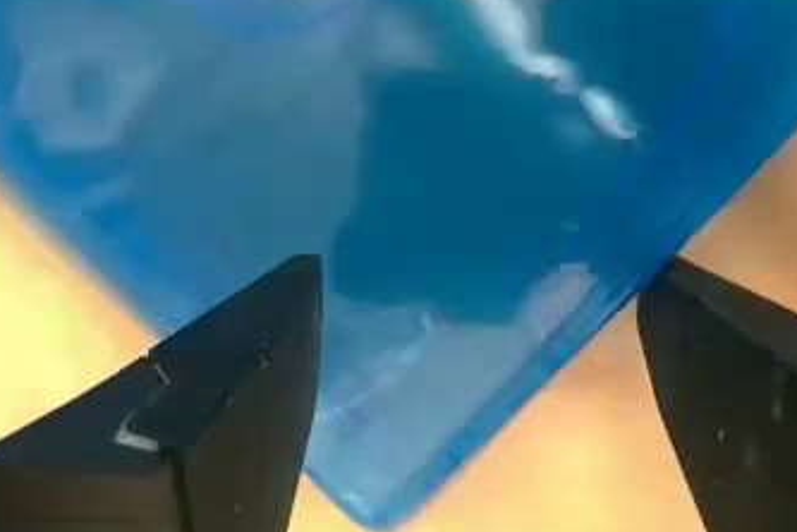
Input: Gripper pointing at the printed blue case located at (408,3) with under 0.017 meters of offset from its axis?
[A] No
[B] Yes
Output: [A] No
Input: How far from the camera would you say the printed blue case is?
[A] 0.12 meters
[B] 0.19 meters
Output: [A] 0.12 meters
